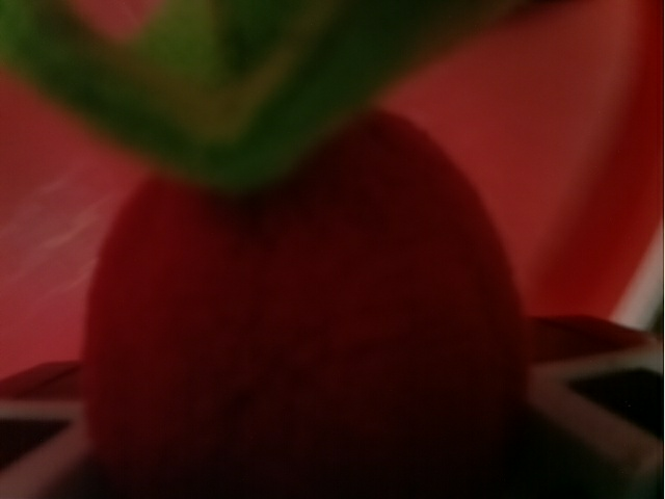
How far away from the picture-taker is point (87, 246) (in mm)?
79

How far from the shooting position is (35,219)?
75mm

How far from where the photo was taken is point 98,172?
0.237 ft

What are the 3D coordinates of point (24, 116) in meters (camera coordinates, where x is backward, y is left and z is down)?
(-0.066, 0.061, -0.029)

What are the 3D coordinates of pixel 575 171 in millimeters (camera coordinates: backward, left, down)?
(-87, -69, -22)

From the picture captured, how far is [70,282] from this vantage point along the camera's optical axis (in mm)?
82

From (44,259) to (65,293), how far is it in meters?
0.010

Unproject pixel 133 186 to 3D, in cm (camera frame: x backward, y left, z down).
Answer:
(-7.4, 4.0, -1.5)

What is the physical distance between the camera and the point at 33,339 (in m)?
0.088

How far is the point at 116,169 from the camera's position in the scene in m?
0.072

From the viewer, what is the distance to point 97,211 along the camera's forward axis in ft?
0.249

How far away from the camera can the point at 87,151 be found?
7.1 cm

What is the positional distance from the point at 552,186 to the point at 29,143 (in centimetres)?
12.7

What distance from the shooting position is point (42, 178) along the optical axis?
0.072 metres
